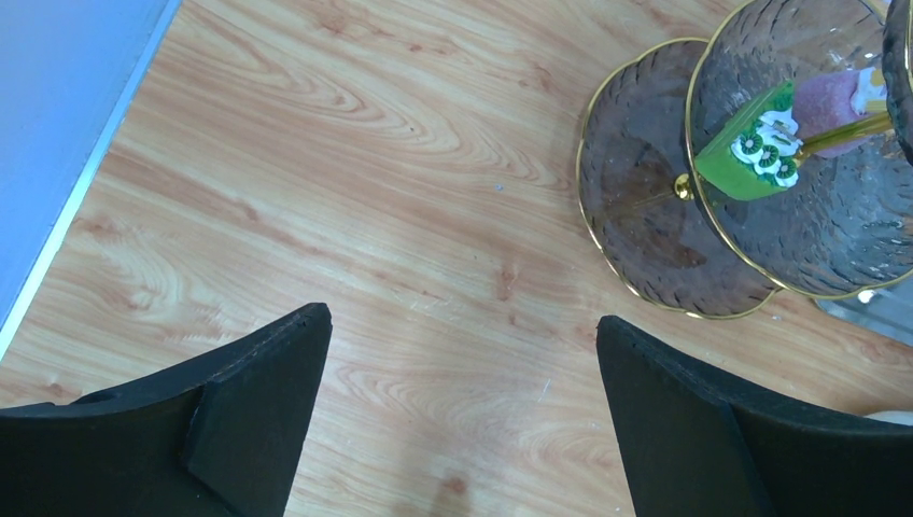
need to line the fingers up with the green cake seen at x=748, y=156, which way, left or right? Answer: Right, I think.
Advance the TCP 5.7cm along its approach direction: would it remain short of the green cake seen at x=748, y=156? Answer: Yes
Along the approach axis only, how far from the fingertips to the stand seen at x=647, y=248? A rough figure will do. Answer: 18cm or so.
